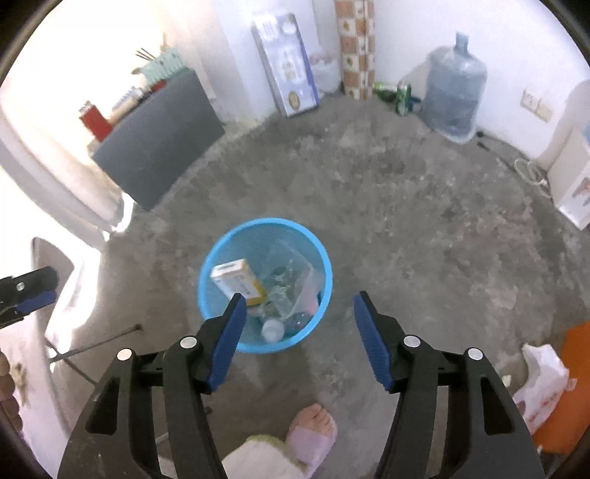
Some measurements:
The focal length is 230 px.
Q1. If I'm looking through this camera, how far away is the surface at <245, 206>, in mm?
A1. Around 745 millimeters.

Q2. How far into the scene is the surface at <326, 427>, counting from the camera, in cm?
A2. Maybe 38.0 centimeters.

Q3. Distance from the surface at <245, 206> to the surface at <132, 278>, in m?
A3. Approximately 0.535 meters.

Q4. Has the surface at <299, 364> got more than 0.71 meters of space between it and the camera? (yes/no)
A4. No.

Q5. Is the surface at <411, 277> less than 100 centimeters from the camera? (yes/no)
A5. Yes.

